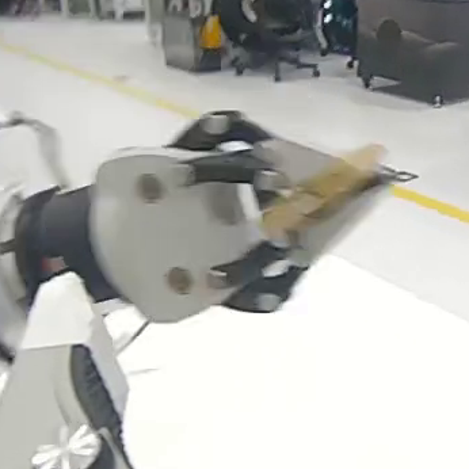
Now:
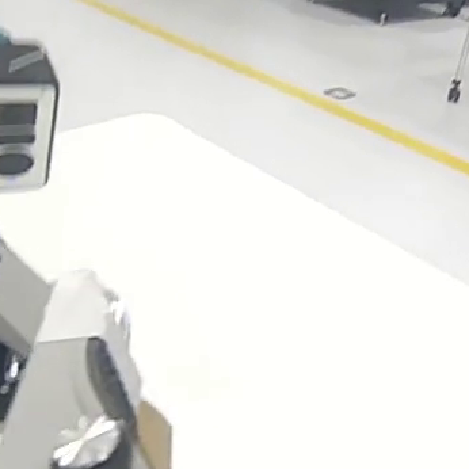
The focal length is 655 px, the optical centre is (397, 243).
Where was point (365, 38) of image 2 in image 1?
[423, 121]
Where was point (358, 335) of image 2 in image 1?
[457, 417]
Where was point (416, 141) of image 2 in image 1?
out of view
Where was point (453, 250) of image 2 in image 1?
out of view
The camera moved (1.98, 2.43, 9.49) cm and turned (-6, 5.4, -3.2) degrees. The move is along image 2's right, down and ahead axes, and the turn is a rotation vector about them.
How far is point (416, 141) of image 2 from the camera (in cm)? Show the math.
Match in image 1: out of view, so can't triangulate
Depth ~ 261.4 cm
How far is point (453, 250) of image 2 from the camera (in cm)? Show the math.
Match in image 1: out of view, so can't triangulate
Depth ~ 194.4 cm
